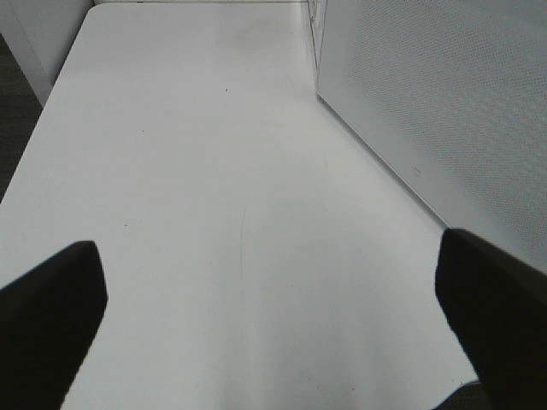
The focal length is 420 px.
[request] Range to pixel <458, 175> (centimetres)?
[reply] 37.6
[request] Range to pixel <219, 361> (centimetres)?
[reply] 35.1
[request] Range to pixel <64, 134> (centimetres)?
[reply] 51.5
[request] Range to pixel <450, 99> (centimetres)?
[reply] 35.0
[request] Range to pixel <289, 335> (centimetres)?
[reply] 36.4
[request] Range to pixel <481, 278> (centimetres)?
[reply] 10.1
